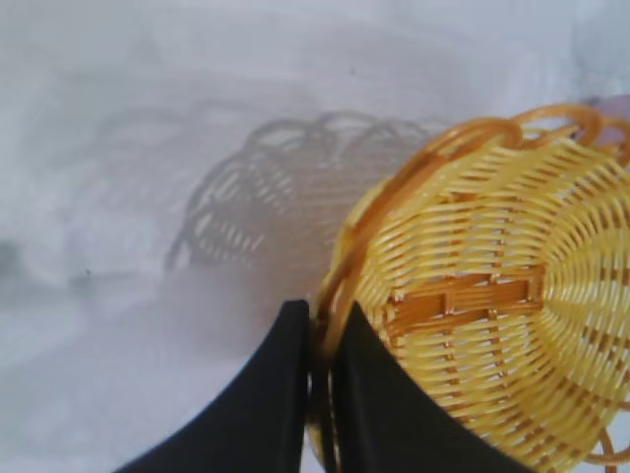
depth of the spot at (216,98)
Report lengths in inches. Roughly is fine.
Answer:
About 7 inches.
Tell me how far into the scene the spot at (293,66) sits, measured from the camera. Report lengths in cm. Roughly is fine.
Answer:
About 19 centimeters.
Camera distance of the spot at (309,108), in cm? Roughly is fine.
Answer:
About 19 centimeters.
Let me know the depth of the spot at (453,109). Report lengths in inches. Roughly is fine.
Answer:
About 10 inches.
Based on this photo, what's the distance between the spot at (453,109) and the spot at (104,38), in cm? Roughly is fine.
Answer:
About 16 centimeters.
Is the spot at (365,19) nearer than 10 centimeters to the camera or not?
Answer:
No.
